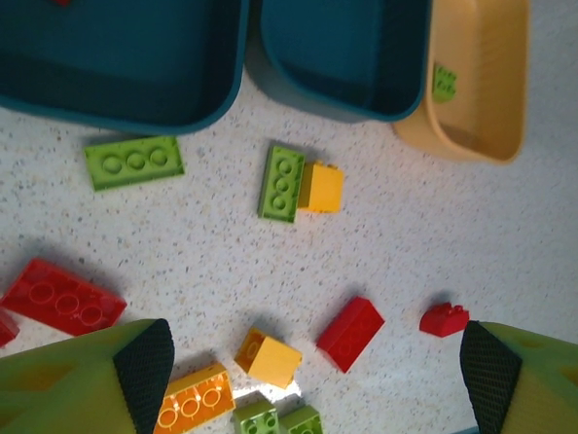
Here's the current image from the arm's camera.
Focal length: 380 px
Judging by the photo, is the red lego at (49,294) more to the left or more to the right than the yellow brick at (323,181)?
left
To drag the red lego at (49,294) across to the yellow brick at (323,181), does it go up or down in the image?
up
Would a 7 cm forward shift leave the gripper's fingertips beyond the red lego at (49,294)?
no
